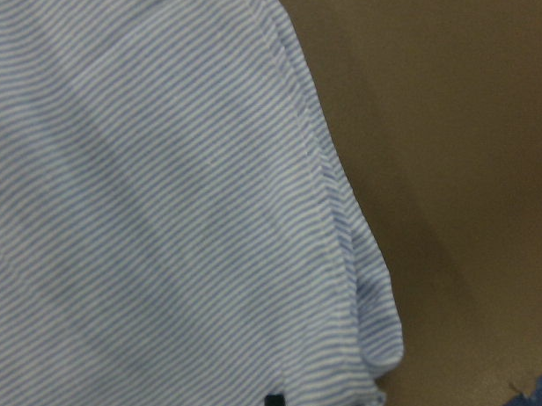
the point at <99, 247> distance to camera: 14 centimeters.
sensor-to-point at <68, 268> distance: 14 centimeters.
the point at <343, 317> depth: 13 centimeters.
